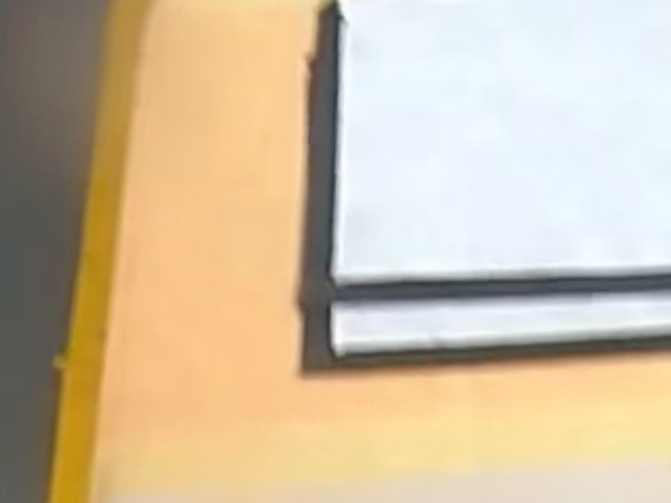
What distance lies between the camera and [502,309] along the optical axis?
14.43 inches

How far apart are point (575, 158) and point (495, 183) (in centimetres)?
2.5

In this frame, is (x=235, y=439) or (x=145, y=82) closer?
(x=235, y=439)

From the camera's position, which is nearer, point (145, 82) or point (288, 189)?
point (288, 189)

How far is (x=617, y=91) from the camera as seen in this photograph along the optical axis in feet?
1.358

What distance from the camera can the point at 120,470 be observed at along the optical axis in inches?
13.79

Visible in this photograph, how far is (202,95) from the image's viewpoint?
434 millimetres

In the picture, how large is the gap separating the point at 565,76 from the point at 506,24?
32 millimetres

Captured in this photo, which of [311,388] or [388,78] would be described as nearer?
[311,388]

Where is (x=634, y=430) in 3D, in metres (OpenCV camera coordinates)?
(0.076, 0.045, 0.339)

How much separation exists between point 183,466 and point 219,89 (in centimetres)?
13.6

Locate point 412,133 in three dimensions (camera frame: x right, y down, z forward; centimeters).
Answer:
(2.3, -3.6, 41.2)

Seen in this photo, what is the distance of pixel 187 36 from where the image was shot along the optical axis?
1.475ft

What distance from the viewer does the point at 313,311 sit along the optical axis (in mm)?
373

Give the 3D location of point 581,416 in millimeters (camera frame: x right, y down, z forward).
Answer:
(63, 42, 344)

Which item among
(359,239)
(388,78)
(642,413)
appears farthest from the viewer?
(388,78)

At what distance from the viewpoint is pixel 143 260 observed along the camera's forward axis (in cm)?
39.4

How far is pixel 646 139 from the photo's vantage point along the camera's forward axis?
0.399 m

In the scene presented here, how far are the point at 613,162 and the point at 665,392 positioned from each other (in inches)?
3.13

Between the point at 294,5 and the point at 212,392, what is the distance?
0.480 feet

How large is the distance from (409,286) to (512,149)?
0.060 metres

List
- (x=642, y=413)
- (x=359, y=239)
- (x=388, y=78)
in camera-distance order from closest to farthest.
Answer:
(x=642, y=413), (x=359, y=239), (x=388, y=78)

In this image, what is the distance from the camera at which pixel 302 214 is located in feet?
1.306
